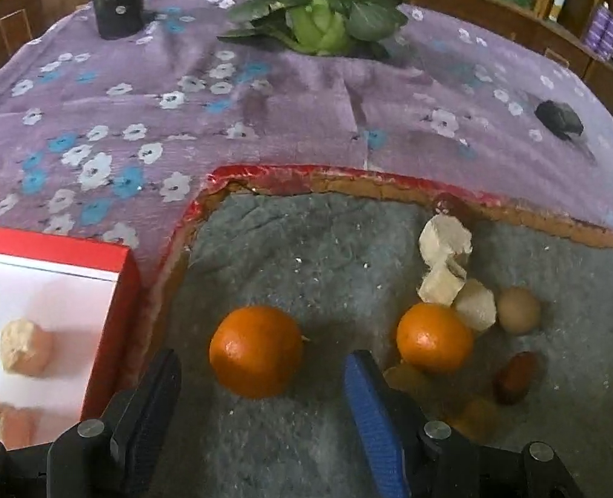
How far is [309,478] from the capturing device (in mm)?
121

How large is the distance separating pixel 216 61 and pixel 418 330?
28.8 centimetres

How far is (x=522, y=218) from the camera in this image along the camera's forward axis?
0.219 metres

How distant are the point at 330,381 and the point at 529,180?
22.5 cm

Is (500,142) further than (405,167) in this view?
Yes

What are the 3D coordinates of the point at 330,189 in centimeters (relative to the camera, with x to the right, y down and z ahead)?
(1.3, -3.3, 20.4)

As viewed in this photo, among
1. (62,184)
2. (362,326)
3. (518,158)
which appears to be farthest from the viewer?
(518,158)

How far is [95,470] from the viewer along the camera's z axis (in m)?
0.058

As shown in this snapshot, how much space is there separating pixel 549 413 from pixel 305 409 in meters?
0.129

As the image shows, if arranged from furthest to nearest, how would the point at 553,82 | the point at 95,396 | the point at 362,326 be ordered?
the point at 553,82 > the point at 362,326 > the point at 95,396

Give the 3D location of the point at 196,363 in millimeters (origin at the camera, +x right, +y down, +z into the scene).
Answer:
(-44, 46, 141)

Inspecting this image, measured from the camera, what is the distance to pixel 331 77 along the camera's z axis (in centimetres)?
29.5

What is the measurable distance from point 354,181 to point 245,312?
0.110 meters

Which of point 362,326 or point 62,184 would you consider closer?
point 362,326

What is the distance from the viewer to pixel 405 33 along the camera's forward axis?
1.373ft

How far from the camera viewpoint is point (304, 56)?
31.3 cm

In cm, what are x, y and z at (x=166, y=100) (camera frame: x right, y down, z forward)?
(-10.4, -11.6, 25.7)

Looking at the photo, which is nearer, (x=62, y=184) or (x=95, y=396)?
(x=95, y=396)

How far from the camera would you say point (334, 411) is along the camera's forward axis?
138 millimetres

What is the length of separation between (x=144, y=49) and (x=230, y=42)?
3.46 inches

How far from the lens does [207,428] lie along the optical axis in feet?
0.415

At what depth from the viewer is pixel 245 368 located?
4.72 inches

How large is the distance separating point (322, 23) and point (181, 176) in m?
0.202
